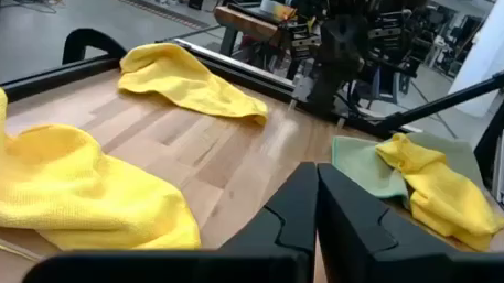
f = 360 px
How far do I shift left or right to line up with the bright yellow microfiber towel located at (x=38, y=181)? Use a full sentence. Compared with the fingertips, the bright yellow microfiber towel located at (x=38, y=181) sits off to the side by 227 mm to the left.
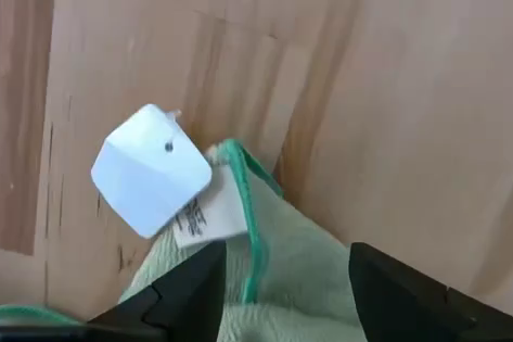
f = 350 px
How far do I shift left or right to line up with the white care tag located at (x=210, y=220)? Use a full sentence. Compared with the fingertips, the white care tag located at (x=210, y=220) sits off to the side by 28 mm to the left.
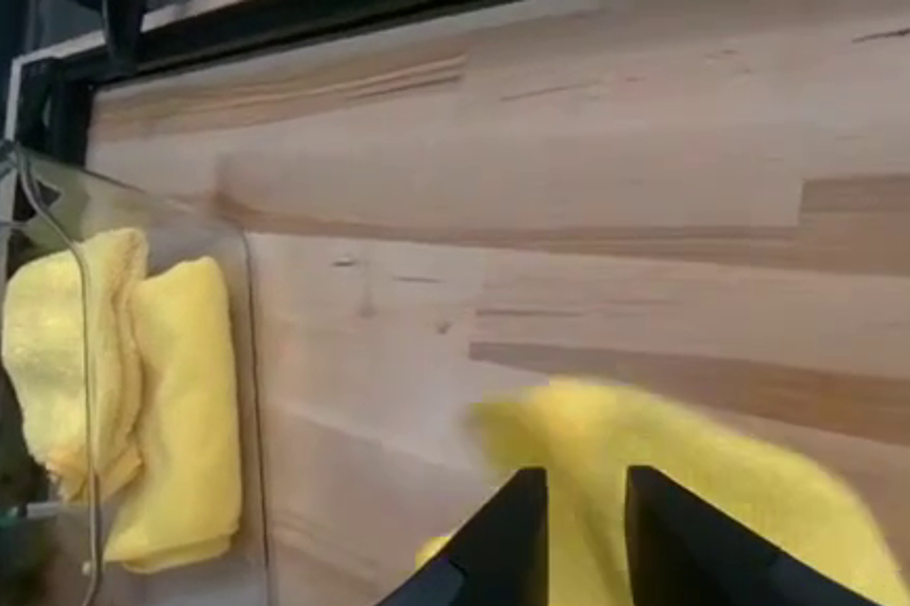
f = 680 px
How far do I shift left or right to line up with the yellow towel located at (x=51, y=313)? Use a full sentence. Compared with the fingertips, the yellow towel located at (x=51, y=313) sits off to the side by 264 mm to the left.
